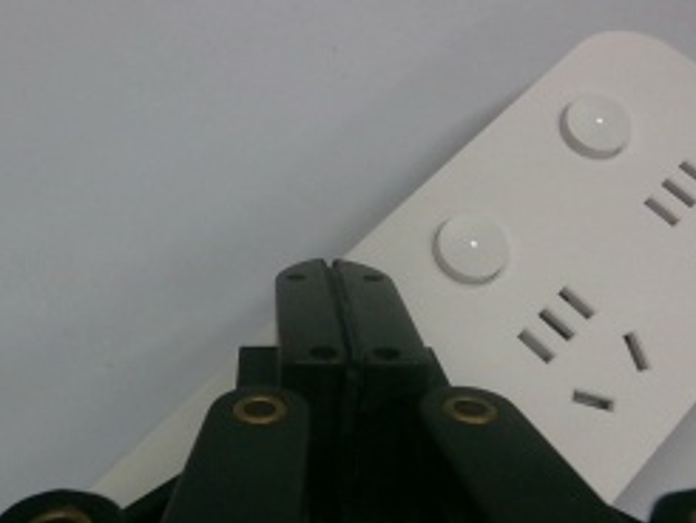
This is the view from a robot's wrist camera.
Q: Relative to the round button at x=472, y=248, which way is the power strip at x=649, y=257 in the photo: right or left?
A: Right.
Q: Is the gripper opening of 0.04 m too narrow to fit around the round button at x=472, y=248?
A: No.
